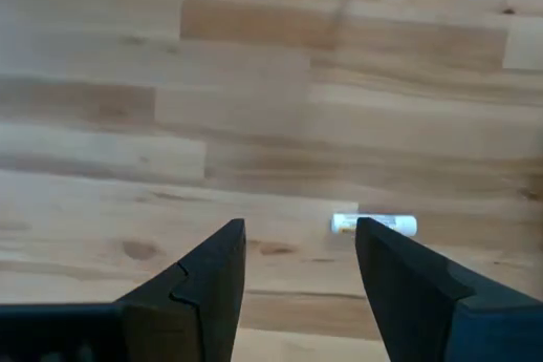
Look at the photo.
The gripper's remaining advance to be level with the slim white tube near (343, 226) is 0.180m.
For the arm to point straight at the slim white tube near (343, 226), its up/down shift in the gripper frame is 0.100m down.
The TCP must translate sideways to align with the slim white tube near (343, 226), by 0.053m to the right.
